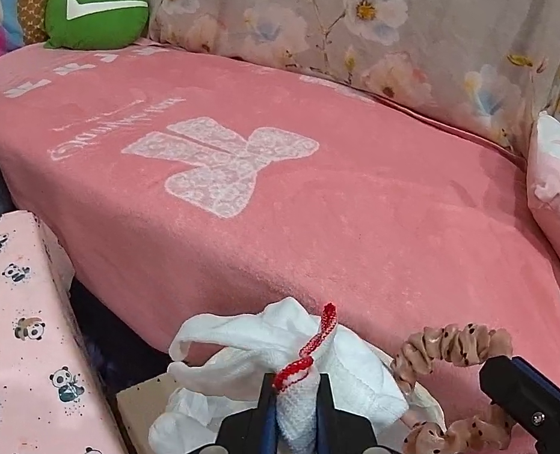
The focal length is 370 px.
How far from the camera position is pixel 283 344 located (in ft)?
0.403

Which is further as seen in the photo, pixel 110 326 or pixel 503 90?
pixel 503 90

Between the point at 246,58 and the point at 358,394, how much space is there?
3.401ft

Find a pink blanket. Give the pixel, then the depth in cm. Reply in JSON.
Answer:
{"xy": [291, 210], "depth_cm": 44.6}

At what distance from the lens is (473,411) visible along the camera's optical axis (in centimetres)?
31.3

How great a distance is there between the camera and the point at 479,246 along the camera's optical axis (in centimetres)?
46.7

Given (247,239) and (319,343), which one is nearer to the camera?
(319,343)

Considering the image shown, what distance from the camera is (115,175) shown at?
17.22 inches

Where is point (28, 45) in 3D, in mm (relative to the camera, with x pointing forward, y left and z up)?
(872, 789, 616)

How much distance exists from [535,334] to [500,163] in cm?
51.4

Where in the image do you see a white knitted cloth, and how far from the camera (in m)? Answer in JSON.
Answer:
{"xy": [351, 378], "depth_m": 0.129}

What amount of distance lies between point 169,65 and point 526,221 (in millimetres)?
875

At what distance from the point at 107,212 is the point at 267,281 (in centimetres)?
22.7

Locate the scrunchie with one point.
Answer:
[460,345]

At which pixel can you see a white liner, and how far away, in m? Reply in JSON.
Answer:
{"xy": [432, 413], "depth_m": 0.287}

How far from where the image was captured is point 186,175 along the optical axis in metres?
0.455

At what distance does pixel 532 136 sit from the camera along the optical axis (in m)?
0.642

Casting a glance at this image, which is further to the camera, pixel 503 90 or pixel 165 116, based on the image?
pixel 503 90

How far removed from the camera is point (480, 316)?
0.368m

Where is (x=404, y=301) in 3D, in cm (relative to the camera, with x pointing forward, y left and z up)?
(36.4, -12.9, -7.5)

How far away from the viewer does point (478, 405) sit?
0.307 meters

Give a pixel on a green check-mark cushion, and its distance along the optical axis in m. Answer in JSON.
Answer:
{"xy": [95, 8], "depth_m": 0.906}
